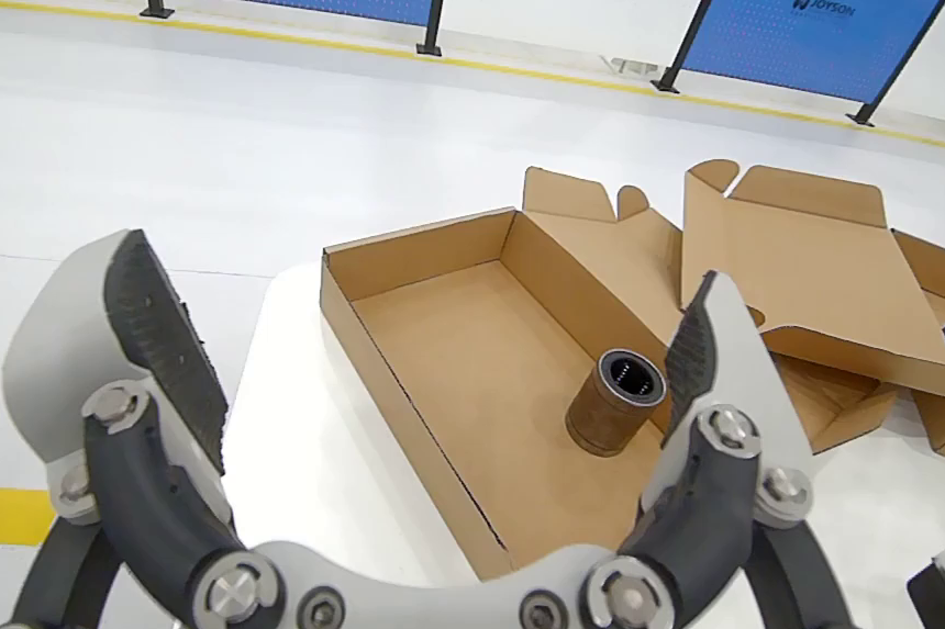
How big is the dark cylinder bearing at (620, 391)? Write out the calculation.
Actual size ≈ 8.3 cm
Endpoints: (578, 444), (646, 360)
Apparent size = sqrt((646 - 578)^2 + (444 - 360)^2) = 108 px
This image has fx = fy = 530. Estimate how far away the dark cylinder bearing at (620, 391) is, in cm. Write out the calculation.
Depth = focal length * actual size / apparent size = 530 * 8.3 / 108 = 40.7 cm
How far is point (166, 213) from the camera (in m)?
1.504
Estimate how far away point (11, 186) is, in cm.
145.9
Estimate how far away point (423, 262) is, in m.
0.495
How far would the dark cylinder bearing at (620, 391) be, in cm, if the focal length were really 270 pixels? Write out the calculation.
Depth = focal length * actual size / apparent size = 270 * 8.3 / 108 = 20.8 cm
